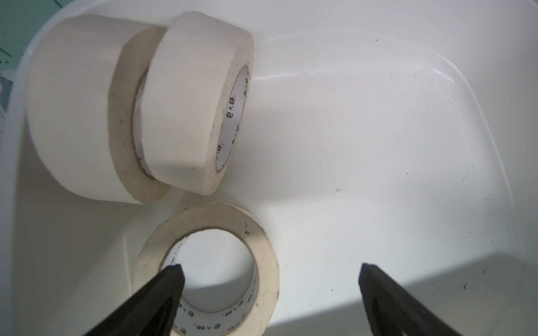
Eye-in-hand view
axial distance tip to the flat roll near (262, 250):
0.052 metres
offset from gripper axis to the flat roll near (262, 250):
left by 0.005 metres, down by 0.045 metres
